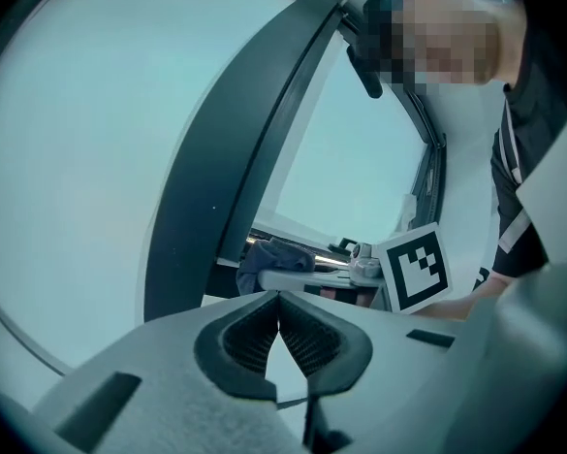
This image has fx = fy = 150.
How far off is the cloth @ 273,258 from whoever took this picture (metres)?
Depth: 0.165 m.

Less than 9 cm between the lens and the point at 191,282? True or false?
False.

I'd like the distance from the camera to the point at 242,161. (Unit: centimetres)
Roughly 15.2 cm.

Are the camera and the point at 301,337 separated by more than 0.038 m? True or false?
True.

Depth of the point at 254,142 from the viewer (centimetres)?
Maybe 15.2 cm.

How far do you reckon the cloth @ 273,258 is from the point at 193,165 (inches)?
roughly 5.4 in

